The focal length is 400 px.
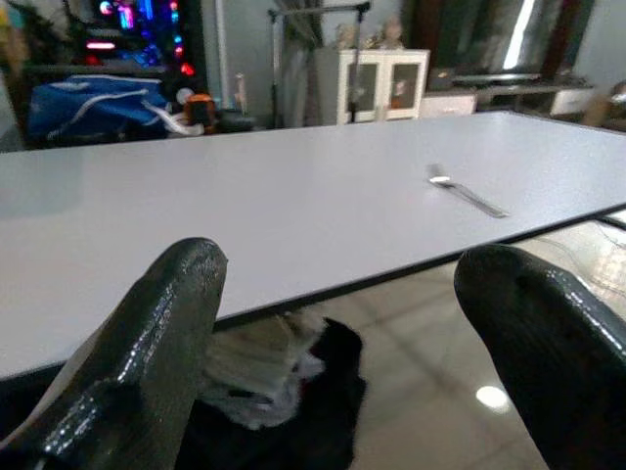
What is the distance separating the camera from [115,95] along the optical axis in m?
0.871

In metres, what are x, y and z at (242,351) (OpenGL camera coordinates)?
(-0.149, -0.256, -0.851)

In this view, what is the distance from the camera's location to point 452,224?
48.6 centimetres

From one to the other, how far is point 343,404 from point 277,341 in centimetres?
21.2

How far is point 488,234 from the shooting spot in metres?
0.464

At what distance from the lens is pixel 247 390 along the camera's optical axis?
0.809 metres

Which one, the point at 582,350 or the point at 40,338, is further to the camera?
the point at 40,338

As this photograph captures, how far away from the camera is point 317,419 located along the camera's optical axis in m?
0.852

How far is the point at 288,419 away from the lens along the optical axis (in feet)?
2.662

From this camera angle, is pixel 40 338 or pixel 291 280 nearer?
pixel 40 338

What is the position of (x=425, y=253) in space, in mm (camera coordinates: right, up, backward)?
(120, -23, -417)

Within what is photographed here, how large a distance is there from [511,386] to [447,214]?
45.2cm

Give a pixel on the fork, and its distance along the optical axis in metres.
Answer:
(468, 195), 0.577 metres

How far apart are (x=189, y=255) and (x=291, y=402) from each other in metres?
0.824

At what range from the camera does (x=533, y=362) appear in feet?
0.244

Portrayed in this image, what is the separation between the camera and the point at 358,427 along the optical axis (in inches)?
37.88

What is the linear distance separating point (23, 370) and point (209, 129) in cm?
79.8

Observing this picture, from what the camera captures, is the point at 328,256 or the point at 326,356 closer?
the point at 328,256
